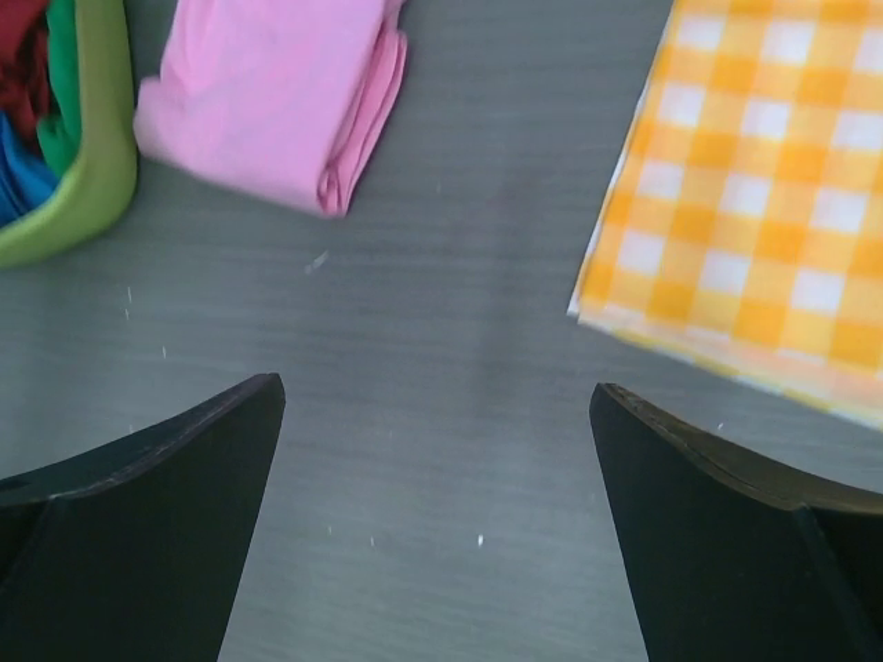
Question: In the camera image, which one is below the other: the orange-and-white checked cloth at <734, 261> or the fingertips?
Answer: The fingertips

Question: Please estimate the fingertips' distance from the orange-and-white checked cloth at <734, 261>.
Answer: 267 mm

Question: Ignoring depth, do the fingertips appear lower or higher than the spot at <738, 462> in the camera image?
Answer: Higher

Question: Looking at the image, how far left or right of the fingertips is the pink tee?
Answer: Left 131 mm

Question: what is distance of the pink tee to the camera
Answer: 406 mm

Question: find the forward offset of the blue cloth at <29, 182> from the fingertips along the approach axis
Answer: 265 mm

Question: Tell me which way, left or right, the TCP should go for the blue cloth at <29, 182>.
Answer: Left

